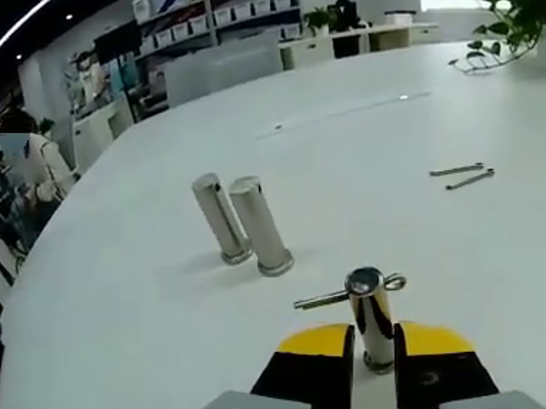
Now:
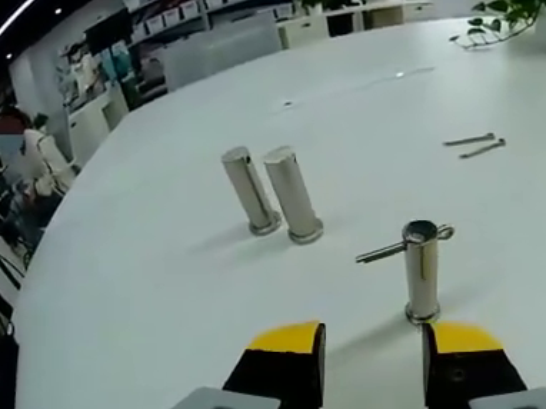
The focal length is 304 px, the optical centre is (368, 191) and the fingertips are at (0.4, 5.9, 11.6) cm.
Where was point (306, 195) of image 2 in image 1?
[273, 227]
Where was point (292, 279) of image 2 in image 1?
[257, 311]
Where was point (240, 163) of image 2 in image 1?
[210, 191]
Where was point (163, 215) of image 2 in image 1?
[145, 235]
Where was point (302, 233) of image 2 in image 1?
[270, 265]
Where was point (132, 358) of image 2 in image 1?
[109, 372]
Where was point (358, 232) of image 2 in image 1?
[328, 266]
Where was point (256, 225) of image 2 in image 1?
[227, 253]
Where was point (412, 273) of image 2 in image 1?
[358, 322]
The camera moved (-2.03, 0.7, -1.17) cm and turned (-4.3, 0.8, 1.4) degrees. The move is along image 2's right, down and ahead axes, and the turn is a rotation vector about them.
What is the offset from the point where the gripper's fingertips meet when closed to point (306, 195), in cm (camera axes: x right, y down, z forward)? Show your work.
Same point in image 1: (273, 227)
Lens distortion: too large to triangulate
Depth ≈ 19.2 cm
Right of the camera = (x - centre x) · depth / focal length = (306 - 368) · 19.2 / 304 = -3.9 cm
Down from the camera = (y - centre y) · depth / focal length = (195 - 191) · 19.2 / 304 = 0.3 cm
From the fingertips = (right, down, depth) - fingertips = (-3.9, 0.3, 19.2) - (0.4, 5.9, 11.6) = (-4.3, -5.6, 7.6) cm
Between the fingers? no
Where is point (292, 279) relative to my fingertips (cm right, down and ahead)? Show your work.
Same point in image 1: (257, 311)
Lens distortion: too large to triangulate
Depth ≈ 18.0 cm
Right of the camera ≈ -4.8 cm
Down from the camera ≈ 5.5 cm
From the fingertips = (right, down, depth) - fingertips = (-4.8, 5.5, 18.0) - (0.4, 5.9, 11.6) = (-5.2, -0.4, 6.4) cm
Between the fingers? no
